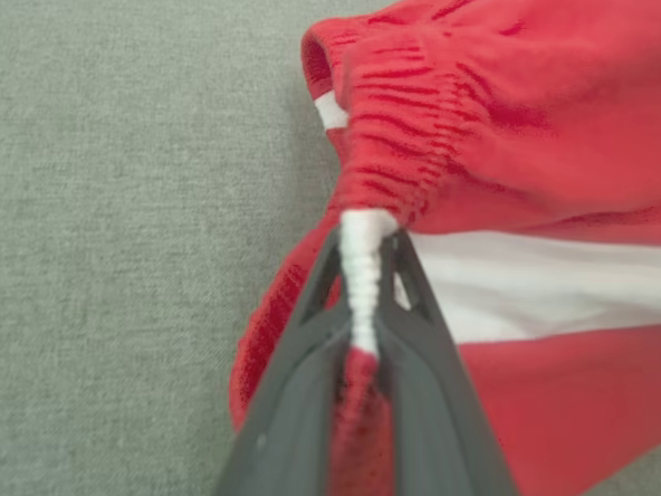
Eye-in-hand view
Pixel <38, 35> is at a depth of 23 cm.
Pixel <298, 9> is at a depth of 29 cm.
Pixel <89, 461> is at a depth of 14 cm.
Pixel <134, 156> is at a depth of 19 cm.
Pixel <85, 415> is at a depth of 14 cm.
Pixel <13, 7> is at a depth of 24 cm.
